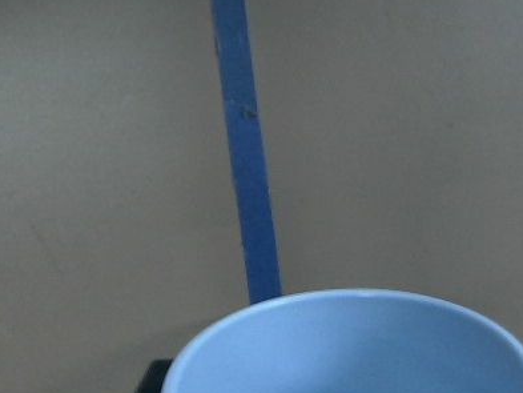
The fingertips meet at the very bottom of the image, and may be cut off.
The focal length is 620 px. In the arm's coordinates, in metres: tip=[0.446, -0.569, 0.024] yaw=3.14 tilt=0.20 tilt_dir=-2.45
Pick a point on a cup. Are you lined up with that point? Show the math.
Cup: at (338, 381)
Spot straight below the gripper: (339, 376)
Offset right in the picture ~ 0.000 m
Offset up in the picture ~ -0.002 m
Picture right, in the arm's axes = (cos(yaw), sin(yaw)) = (cos(3.14), sin(3.14)) = (-1.000, 0.002)
Picture up, in the arm's axes = (-sin(yaw), cos(yaw)) = (-0.002, -1.000)
Move = offset right * picture right + offset up * picture up = 0.000 * (-1.000, 0.002) + (-0.002) * (-0.002, -1.000) = (0.000, 0.002) m
Target = tip + move = (0.446, -0.569) + (0.000, 0.002) = (0.446, -0.567) m
Length of the move = sqrt(0.000**2 + 0.002**2) = 0.002 m
Lined up (within 0.02 m)? 0.002 < 0.02, so yes
